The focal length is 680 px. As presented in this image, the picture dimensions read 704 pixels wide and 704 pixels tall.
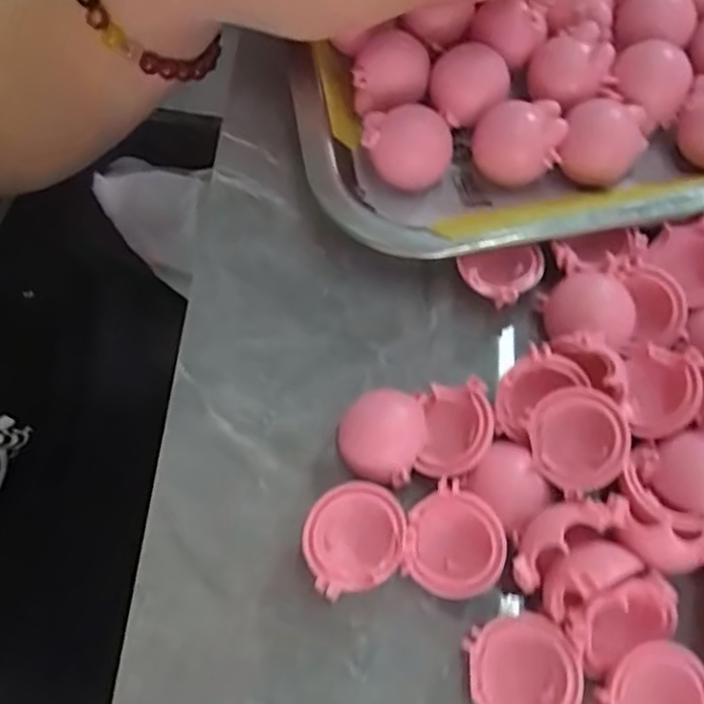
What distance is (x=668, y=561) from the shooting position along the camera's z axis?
7.19 inches

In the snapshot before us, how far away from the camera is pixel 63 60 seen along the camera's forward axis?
0.286 meters

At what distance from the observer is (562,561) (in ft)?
0.589

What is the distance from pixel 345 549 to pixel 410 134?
14.0cm

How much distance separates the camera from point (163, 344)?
1.326 ft

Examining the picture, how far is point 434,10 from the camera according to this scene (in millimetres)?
237

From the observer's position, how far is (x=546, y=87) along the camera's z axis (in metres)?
0.247

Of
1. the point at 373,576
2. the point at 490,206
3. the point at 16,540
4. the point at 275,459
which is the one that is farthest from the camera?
the point at 16,540

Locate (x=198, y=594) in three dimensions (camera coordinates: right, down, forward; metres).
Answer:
(-0.046, 0.072, 0.206)

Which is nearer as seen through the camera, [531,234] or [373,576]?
[373,576]

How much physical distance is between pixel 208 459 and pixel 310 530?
0.044 m

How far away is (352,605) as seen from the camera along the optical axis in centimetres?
20.2

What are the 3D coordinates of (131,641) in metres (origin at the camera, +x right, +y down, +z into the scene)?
(-0.064, 0.084, 0.203)

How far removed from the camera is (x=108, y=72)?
0.915 ft

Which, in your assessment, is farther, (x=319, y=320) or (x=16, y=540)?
(x=16, y=540)

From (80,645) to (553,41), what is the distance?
386 mm

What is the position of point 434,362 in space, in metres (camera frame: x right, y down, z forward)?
(0.028, 0.003, 0.230)

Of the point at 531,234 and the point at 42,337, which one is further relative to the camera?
the point at 42,337

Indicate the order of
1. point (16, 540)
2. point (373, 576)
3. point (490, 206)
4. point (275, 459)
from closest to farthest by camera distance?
point (373, 576) < point (275, 459) < point (490, 206) < point (16, 540)

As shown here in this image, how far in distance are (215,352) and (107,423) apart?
21.6cm

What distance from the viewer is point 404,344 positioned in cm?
23.4

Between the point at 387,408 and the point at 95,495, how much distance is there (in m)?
0.270

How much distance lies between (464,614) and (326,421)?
0.238 feet
